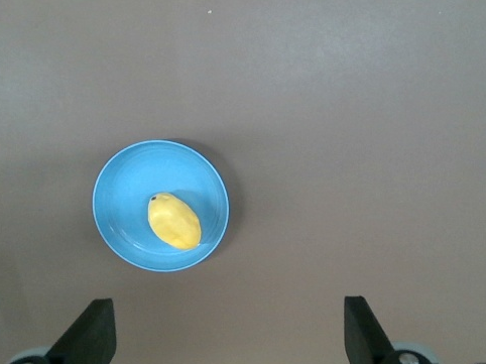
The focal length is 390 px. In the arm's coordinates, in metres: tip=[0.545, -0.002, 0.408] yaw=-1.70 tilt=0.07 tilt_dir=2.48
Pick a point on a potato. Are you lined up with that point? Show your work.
Potato: pixel (174, 222)
Spot straight below the gripper: (255, 152)
Error right in the image: about -0.110 m
Error up in the image: about -0.086 m
Image right, in the arm's axes = (cos(yaw), sin(yaw)) = (cos(-1.70), sin(-1.70)) = (-0.129, -0.992)
Image up, in the arm's axes = (-sin(yaw), cos(yaw)) = (0.992, -0.129)
Move = error right * image right + error up * image up = -0.110 * (-0.129, -0.992) + (-0.086) * (0.992, -0.129) = (-0.071, 0.120) m
New position = tip + move = (0.545, -0.002) + (-0.071, 0.120) = (0.474, 0.118) m
Length of the move = sqrt((-0.071)^2 + 0.120^2) = 0.139 m
Lined up (within 0.02 m)? 0.139 >= 0.02, so no
